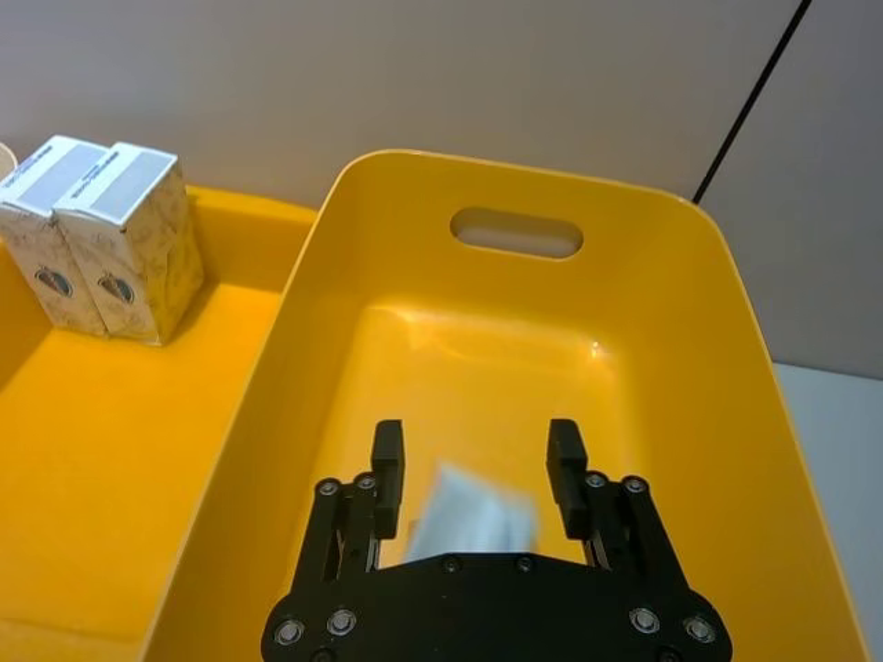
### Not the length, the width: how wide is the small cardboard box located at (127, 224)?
Approximately 6.4 centimetres.

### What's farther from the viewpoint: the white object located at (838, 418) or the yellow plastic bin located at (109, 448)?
The white object.

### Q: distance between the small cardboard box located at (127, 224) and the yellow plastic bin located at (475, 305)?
Approximately 20.9 centimetres.

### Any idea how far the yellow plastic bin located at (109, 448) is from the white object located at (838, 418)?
Approximately 45.5 centimetres.

